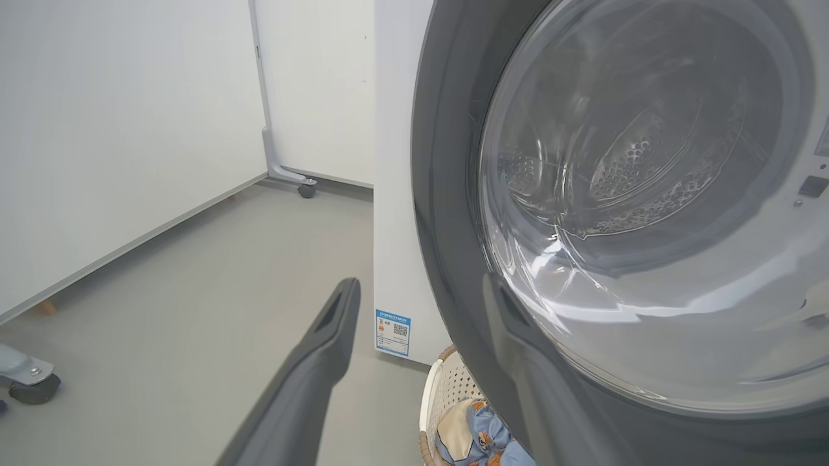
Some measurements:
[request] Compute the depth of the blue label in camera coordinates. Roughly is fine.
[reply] 57 cm
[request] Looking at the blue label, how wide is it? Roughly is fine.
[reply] 6 cm
